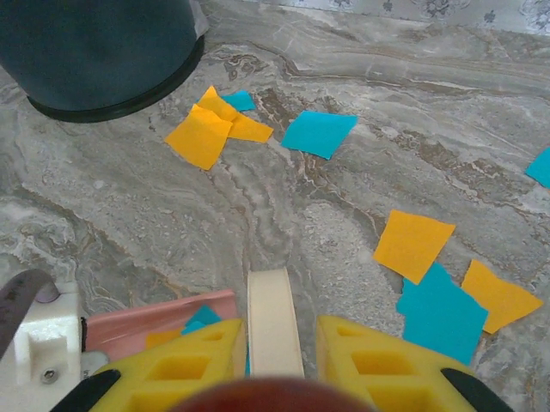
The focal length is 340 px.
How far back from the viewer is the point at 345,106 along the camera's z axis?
1.157ft

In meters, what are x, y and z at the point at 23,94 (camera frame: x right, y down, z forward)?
(-0.319, -0.141, 0.420)

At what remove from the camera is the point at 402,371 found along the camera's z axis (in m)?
0.07

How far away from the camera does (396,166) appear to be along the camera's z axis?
307 mm

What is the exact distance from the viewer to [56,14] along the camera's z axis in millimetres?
285

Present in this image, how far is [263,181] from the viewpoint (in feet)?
1.03

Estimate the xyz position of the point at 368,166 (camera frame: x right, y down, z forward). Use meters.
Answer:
(0.085, -0.037, 0.311)

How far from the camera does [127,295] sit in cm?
27.0

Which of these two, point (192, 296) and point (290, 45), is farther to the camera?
point (290, 45)

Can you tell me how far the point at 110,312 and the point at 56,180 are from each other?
0.541 ft

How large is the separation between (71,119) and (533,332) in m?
0.47

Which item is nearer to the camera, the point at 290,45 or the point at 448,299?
the point at 448,299

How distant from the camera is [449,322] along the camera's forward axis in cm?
23.5

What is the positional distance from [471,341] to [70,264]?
321 mm

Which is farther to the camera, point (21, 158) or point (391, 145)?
point (21, 158)

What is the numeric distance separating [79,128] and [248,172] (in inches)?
8.39

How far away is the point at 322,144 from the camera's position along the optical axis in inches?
12.95

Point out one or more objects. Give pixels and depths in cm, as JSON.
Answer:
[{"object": "table", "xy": [258, 214], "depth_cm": 29.7}]
